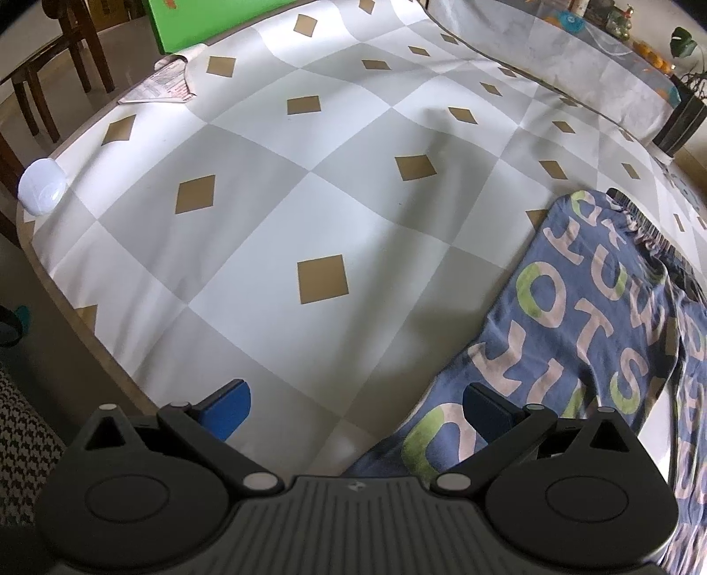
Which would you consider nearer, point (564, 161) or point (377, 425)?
point (377, 425)

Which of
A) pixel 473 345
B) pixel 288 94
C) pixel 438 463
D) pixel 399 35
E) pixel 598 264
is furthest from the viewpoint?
pixel 399 35

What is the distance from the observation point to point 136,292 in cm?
26.5

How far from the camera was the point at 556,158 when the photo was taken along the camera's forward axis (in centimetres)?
43.1

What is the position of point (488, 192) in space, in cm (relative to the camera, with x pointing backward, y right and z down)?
(-33.3, 14.9, -12.7)

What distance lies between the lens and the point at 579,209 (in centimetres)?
34.1

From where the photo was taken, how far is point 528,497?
5.0 cm

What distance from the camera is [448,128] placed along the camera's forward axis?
1.342 feet

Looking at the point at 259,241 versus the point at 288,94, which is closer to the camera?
the point at 259,241

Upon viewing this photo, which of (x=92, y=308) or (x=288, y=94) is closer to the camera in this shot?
(x=92, y=308)

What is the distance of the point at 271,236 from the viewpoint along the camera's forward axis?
300 millimetres

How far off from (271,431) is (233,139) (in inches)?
12.78

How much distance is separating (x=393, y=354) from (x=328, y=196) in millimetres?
175

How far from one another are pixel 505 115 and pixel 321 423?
0.58 metres

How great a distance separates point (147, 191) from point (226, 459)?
1.159 ft

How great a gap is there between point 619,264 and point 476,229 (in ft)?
0.65

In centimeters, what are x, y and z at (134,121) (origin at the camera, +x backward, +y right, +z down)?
(-30.0, -28.1, -23.5)

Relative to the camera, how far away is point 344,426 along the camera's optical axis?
226 millimetres

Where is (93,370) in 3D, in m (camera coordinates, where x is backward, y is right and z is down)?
(-0.226, -0.239, 0.059)

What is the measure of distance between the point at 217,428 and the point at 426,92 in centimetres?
53.8

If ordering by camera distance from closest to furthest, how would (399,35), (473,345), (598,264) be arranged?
(473,345) < (598,264) < (399,35)

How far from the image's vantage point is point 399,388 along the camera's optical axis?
9.37 inches

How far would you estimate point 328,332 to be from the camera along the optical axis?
26.7 cm
